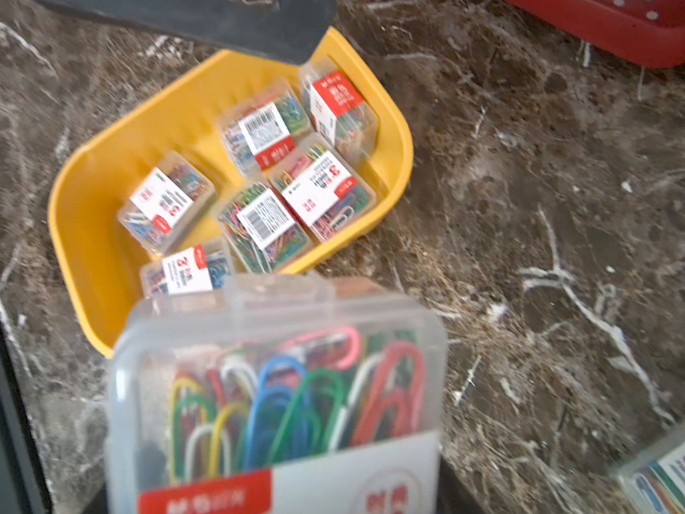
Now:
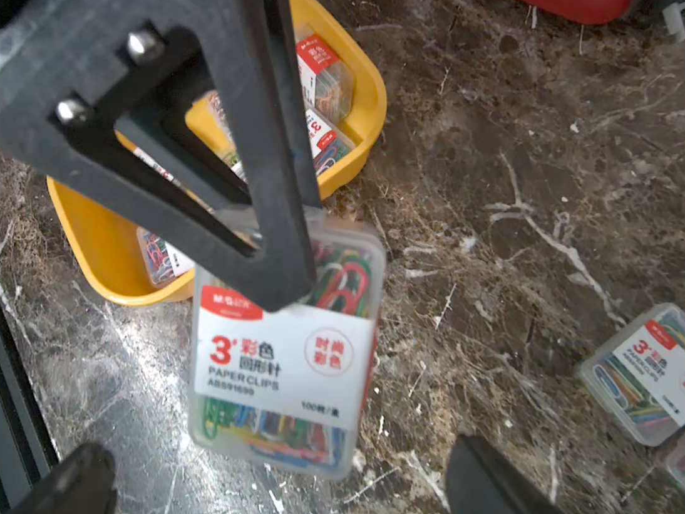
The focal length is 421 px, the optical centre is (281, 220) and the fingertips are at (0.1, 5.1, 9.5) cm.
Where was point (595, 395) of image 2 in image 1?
[632, 502]
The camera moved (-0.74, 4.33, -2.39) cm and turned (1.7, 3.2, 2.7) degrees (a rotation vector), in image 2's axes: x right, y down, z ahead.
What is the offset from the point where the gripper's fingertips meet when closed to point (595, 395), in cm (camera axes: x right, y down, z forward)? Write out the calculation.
Match in image 1: (632, 502)
Lens distortion: small
With the camera's turn undone = (632, 502) rotated by (-1.7, -3.2, -2.7) degrees = (613, 491)
Parallax in y = 491 - 395 = 96 px
Pixels from centre = 491 - 220 = 271 px
Depth = (focal length · move down - pixels from centre · move ahead) / parallax = (421 · 4.33 - 271 · (-2.39)) / 96 = (1822.93 - (-647.69)) / 96 = 2470.62 / 96 = 25.7 cm
Right of the camera ≈ 19.2 cm
Down from the camera ≈ 10.0 cm
From the fingertips = (right, down, depth) - fingertips = (19.2, 10.0, 25.7) - (0.1, 5.1, 9.5) = (19.1, 4.9, 16.2) cm
Would closing now pinch that exact spot? no
